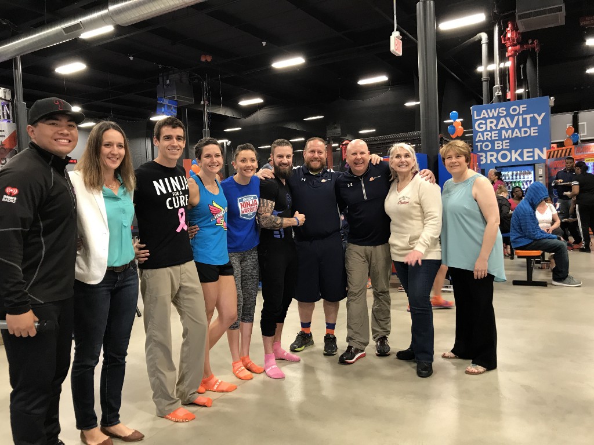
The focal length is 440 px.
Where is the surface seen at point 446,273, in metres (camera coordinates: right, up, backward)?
(1.94, -0.66, -5.74)

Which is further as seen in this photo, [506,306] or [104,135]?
[506,306]

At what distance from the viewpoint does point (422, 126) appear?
497 centimetres

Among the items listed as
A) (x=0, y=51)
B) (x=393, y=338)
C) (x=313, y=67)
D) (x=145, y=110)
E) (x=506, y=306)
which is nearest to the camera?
(x=393, y=338)

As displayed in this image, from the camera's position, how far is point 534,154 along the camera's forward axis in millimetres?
4539

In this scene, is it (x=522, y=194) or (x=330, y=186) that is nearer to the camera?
(x=330, y=186)

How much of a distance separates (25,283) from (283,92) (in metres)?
15.2

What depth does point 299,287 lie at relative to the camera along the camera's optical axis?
349 cm

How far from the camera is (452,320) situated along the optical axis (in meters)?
4.50

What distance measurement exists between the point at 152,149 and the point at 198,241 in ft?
52.7

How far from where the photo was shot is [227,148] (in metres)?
15.2

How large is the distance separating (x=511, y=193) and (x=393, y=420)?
25.0 ft

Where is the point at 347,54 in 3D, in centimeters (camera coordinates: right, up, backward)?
(134, 446, -1170)

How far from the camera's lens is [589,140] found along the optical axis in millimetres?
13250

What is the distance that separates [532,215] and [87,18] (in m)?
7.50

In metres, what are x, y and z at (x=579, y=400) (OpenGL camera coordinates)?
(1.73, -1.09, -2.70)

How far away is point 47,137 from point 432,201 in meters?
2.38

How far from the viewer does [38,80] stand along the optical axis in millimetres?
13383

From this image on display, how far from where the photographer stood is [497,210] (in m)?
3.07

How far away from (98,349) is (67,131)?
3.55ft

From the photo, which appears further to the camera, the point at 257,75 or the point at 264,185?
the point at 257,75

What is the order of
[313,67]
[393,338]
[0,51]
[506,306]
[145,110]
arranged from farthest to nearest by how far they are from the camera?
1. [145,110]
2. [313,67]
3. [0,51]
4. [506,306]
5. [393,338]

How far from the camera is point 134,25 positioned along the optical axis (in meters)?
9.45
